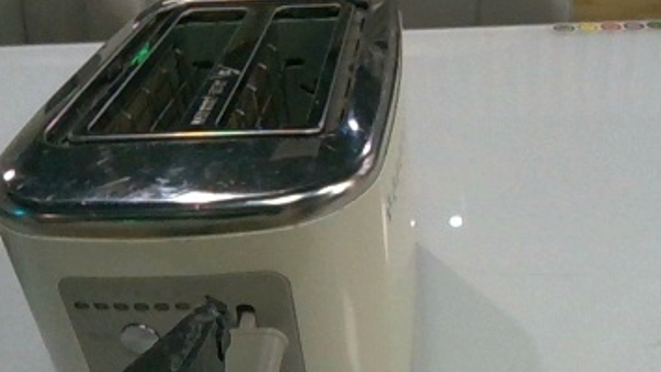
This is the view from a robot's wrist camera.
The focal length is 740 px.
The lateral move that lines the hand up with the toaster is 0.09 m to the left.
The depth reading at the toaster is 0.28 m.
